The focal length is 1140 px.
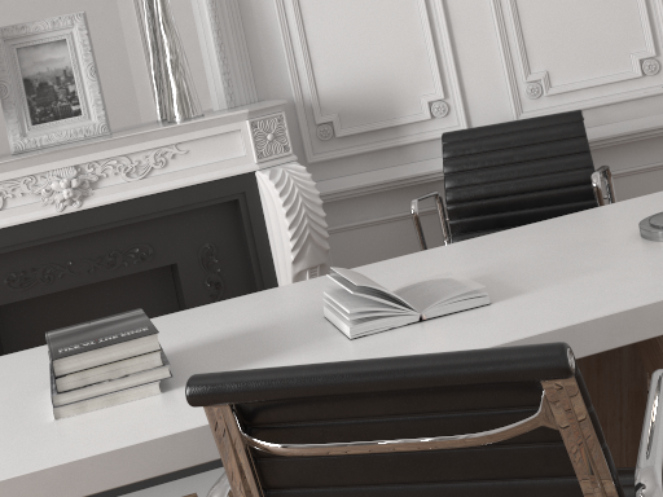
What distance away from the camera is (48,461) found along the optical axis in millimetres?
1815

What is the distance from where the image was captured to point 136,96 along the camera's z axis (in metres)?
3.93

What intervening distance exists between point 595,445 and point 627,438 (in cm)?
118

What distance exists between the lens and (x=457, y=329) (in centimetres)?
209

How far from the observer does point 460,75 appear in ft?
13.3

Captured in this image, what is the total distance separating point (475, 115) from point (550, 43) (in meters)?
0.37

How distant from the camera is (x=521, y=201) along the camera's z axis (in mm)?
3769

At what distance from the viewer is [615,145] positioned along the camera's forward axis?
4.10 m

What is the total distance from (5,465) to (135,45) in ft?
7.62

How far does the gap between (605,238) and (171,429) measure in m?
1.16

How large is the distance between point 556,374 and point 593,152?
9.68 feet

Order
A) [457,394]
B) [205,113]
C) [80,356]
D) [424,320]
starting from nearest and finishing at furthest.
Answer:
[457,394], [80,356], [424,320], [205,113]

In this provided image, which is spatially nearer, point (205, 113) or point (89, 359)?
point (89, 359)

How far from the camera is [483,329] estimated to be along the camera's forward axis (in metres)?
2.05

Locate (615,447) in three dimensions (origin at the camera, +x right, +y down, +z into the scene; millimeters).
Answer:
(582, 400, 2471)

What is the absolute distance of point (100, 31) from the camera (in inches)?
153

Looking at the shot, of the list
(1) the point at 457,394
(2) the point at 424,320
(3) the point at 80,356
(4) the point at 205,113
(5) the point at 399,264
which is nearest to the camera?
(1) the point at 457,394

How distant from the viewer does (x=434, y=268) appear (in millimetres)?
2627

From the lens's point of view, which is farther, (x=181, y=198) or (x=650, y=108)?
(x=650, y=108)

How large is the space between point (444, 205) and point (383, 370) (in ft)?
9.27

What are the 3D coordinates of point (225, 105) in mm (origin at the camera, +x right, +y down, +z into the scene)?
(-371, -500, 3999)

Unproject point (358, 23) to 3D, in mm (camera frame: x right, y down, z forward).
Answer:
(97, -798, 4034)

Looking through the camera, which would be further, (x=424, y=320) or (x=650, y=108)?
(x=650, y=108)
